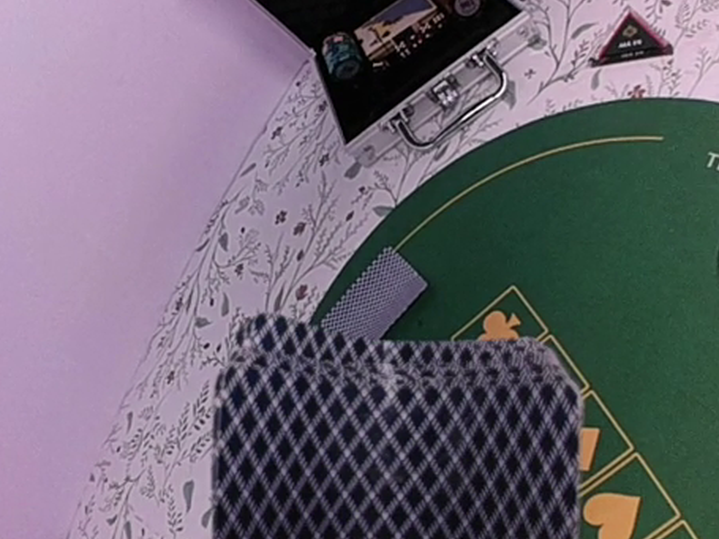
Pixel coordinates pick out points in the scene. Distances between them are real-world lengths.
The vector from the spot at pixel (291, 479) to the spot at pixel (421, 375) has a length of two centimetres.
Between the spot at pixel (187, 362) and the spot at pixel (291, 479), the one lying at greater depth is the spot at pixel (187, 362).
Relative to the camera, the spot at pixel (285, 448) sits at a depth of seven centimetres.
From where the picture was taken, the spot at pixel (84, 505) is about fifty-eight centimetres away.
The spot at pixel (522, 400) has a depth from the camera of six centimetres.
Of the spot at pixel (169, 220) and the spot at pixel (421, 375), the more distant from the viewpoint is the spot at pixel (169, 220).
